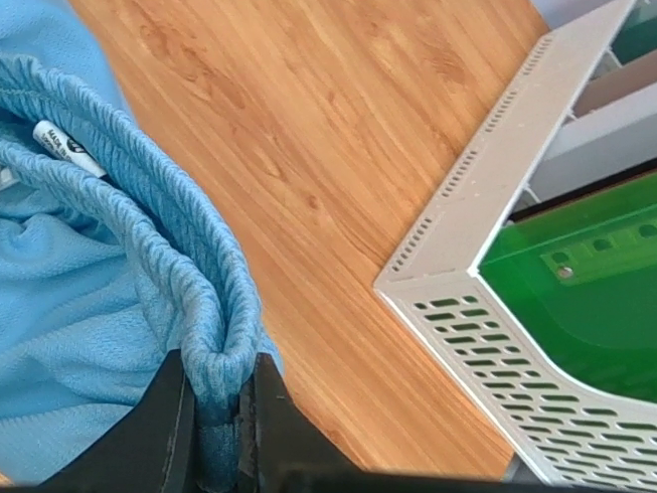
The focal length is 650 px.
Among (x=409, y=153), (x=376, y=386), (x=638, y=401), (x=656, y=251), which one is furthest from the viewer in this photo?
(x=409, y=153)

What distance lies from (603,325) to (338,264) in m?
0.167

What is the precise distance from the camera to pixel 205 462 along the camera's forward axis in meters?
0.116

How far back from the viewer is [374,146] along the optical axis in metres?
0.506

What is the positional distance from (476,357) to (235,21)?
0.287 meters

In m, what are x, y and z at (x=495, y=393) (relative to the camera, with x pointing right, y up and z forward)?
(0.120, -0.109, 0.498)

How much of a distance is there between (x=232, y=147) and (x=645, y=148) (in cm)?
26.5

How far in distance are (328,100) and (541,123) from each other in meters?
0.153

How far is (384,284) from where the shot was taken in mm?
472

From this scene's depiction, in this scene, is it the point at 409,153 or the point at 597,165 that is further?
the point at 409,153

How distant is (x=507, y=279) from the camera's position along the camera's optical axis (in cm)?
42.9

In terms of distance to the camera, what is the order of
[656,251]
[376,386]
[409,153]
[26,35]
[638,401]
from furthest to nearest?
[409,153]
[376,386]
[638,401]
[656,251]
[26,35]

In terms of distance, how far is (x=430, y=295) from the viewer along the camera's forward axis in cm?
44.9

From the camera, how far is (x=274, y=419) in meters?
0.098

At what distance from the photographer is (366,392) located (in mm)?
461

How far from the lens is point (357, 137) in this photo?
0.498 m

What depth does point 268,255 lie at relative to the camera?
43.1 centimetres

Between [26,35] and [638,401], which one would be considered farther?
[638,401]

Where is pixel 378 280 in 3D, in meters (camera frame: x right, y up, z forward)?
(0.034, -0.025, 0.478)

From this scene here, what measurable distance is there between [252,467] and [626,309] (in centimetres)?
37.7

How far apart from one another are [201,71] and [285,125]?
2.73 inches

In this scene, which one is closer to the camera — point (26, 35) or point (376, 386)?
point (26, 35)

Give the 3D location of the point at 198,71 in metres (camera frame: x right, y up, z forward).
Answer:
(-0.086, 0.114, 0.424)
